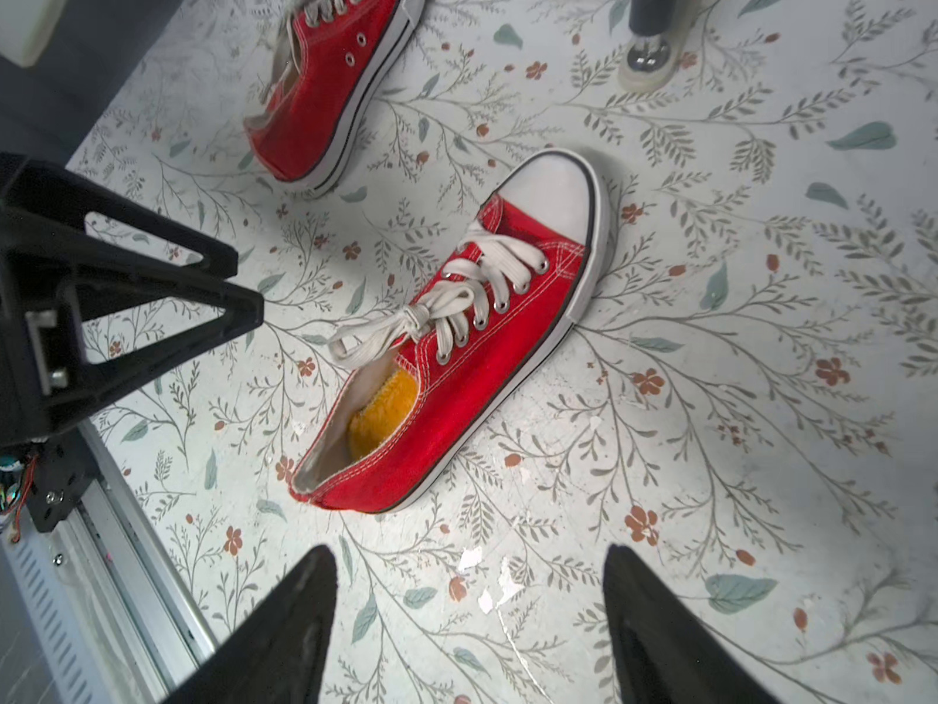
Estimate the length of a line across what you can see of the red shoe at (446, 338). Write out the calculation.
Physical size ~ 23.5 cm
Endpoints: (299, 500), (596, 176)
Size in the image = sqrt((596 - 299)**2 + (500 - 176)**2) = 440 px
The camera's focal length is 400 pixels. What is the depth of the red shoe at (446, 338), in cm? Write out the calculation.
Distance from the camera = focal length * physical size / size in the image = 400 * 23.5 / 440 = 21.4 cm
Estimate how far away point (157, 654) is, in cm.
29.6
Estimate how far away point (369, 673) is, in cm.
24.7
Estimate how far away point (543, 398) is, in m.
0.253
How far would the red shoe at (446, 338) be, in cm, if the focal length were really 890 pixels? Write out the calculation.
Distance from the camera = focal length * physical size / size in the image = 890 * 23.5 / 440 = 47.5 cm
